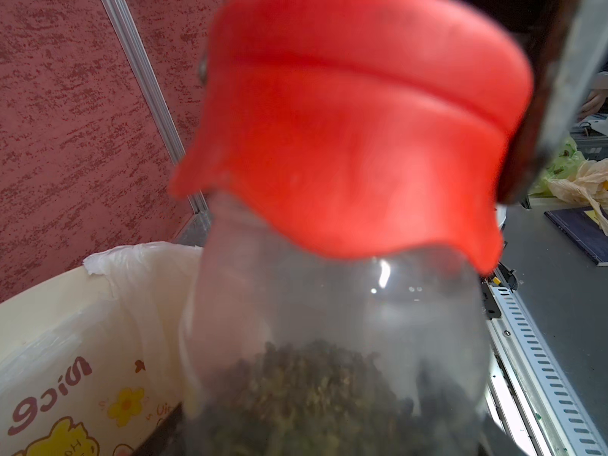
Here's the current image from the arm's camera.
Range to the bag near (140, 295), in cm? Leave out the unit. 26.9
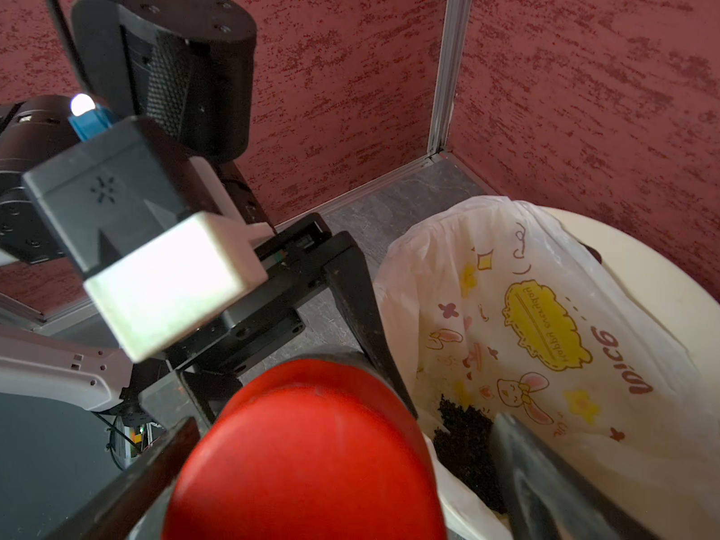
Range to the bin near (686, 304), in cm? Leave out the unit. 25.5
